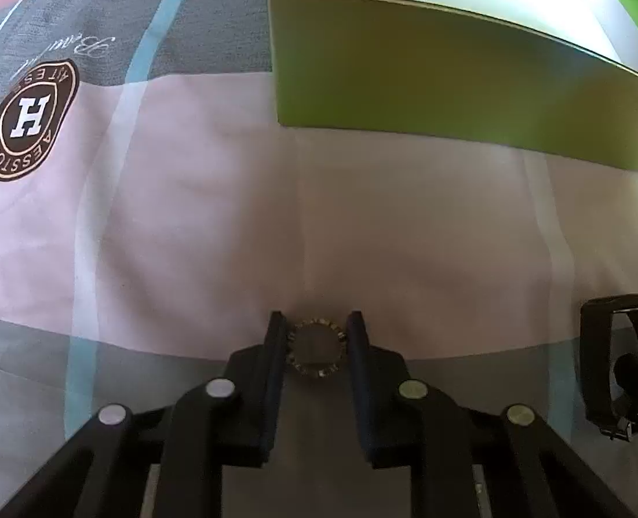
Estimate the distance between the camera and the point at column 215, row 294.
0.132 m.
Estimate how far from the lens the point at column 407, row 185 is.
0.147 m.
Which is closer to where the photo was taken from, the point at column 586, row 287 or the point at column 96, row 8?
The point at column 586, row 287.
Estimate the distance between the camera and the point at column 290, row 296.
0.133 m.
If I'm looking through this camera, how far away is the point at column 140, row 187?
0.141 m.
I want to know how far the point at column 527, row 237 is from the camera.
0.144 m.
